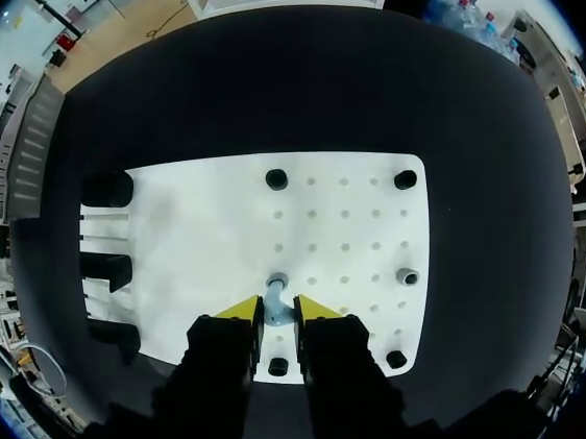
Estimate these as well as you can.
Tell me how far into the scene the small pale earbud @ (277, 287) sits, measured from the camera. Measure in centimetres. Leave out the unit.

12

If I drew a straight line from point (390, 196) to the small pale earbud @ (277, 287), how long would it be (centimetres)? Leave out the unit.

9

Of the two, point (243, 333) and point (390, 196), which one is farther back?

point (390, 196)

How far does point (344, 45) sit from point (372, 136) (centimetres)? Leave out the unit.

9

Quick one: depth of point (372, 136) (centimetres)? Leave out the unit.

14

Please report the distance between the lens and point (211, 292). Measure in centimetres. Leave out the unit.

13

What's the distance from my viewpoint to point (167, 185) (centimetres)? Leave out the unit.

14

